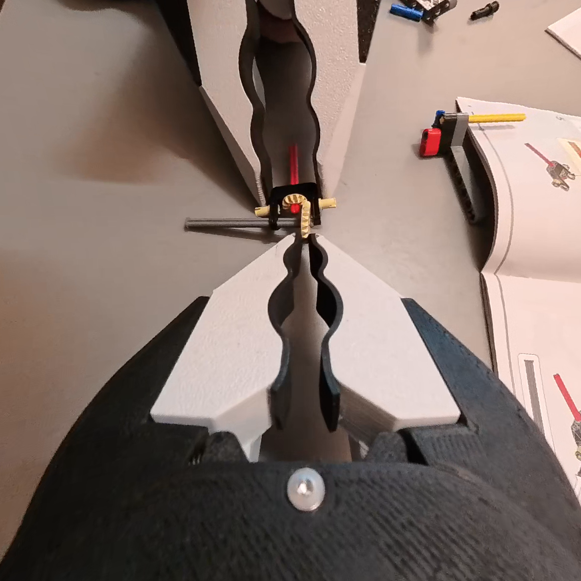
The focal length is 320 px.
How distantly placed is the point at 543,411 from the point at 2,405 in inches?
9.22

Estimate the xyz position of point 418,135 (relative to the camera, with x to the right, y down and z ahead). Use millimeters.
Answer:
(81, -99, 192)

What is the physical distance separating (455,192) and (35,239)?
223 millimetres

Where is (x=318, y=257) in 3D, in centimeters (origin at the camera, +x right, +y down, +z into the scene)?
(1.1, -1.3, 11.8)

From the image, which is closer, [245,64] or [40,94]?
[245,64]

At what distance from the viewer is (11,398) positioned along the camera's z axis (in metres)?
0.139

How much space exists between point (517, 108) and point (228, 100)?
198 mm

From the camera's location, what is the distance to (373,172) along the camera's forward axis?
0.598ft

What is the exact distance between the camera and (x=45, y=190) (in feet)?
0.539

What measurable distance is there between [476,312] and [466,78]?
0.169 meters

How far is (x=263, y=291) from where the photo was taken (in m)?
0.098

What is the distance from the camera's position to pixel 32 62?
0.184 m

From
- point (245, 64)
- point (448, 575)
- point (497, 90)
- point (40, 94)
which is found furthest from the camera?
point (497, 90)

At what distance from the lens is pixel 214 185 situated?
0.172 metres

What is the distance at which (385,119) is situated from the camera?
19.3 cm

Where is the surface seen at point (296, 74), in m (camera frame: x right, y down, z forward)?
(0.005, -0.141, 0.198)

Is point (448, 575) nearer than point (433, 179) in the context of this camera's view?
Yes

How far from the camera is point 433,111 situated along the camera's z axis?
0.198 m

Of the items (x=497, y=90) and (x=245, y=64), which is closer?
(x=245, y=64)

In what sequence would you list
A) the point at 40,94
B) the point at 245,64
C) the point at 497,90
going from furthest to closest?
the point at 497,90 → the point at 40,94 → the point at 245,64

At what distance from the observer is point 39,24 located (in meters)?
0.192

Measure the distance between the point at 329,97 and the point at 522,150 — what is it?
12.7 cm
